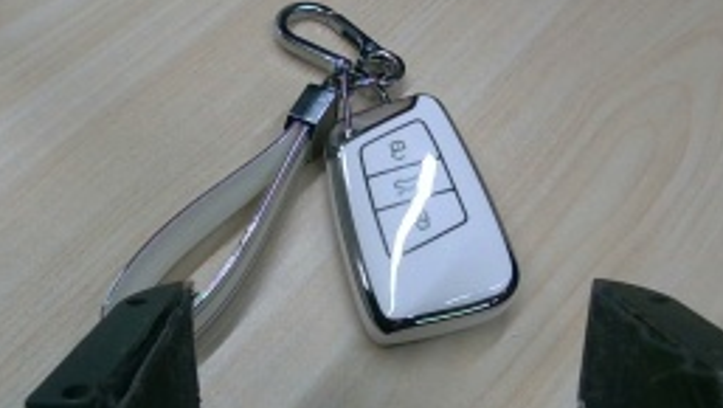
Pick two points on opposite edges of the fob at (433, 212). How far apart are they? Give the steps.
Actual size ≈ 3.9 cm
Edge pixels: (342, 243), (487, 194)
Size in the image = √((487 - 342)² + (243 - 194)²) = 153 px
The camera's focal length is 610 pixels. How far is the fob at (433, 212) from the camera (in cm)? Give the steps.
Depth = focal length · actual size / size in the image = 610 · 3.9 / 153 = 15.5 cm
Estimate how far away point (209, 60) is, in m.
0.192
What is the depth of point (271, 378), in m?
0.151
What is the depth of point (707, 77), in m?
0.201
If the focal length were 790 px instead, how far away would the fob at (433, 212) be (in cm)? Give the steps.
Depth = focal length · actual size / size in the image = 790 · 3.9 / 153 = 20.1 cm
